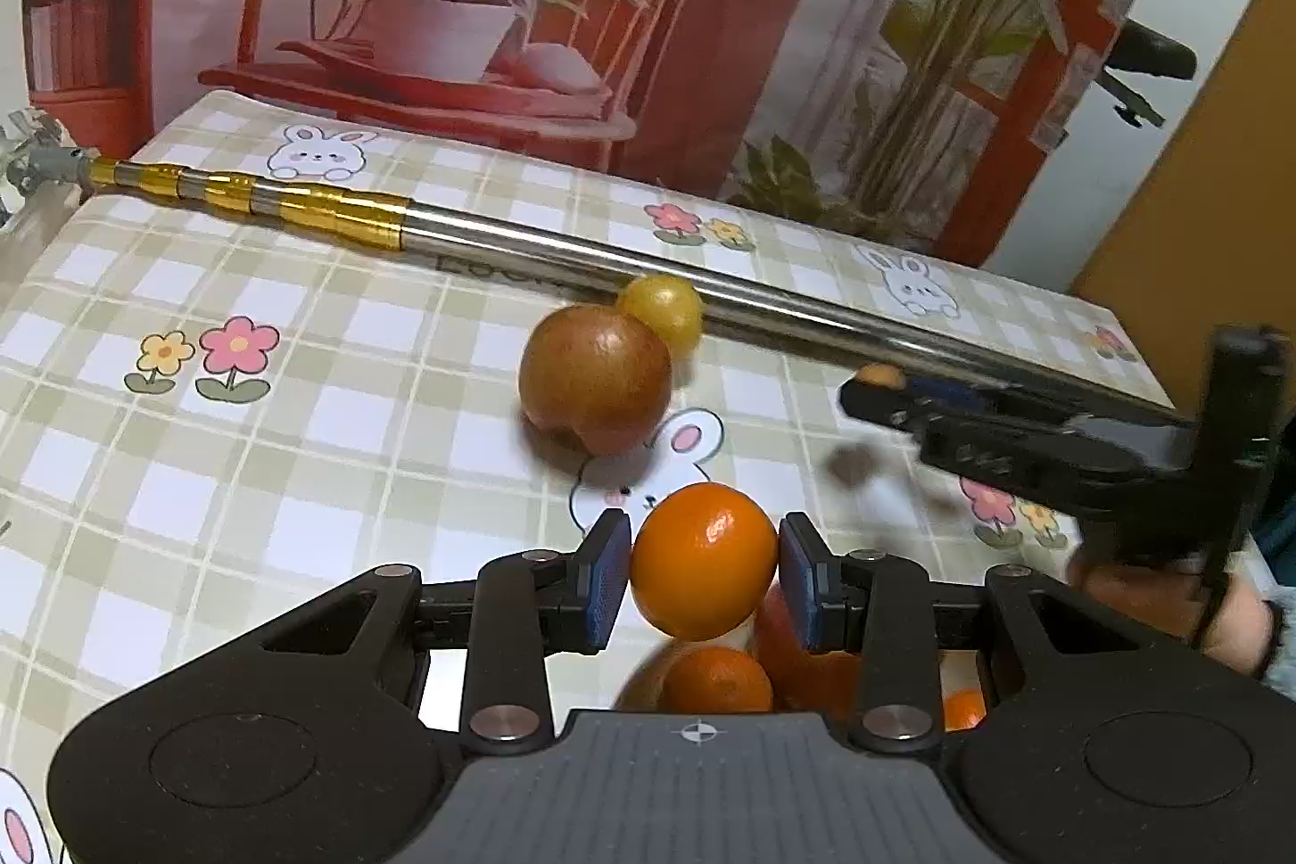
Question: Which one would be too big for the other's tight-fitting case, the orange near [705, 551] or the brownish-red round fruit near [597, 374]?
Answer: the brownish-red round fruit

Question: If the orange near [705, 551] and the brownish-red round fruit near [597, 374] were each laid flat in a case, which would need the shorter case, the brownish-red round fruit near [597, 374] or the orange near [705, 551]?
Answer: the orange

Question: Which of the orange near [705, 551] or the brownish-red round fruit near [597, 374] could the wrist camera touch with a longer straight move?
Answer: the brownish-red round fruit

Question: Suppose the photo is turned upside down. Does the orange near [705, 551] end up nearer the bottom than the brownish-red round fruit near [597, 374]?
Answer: no

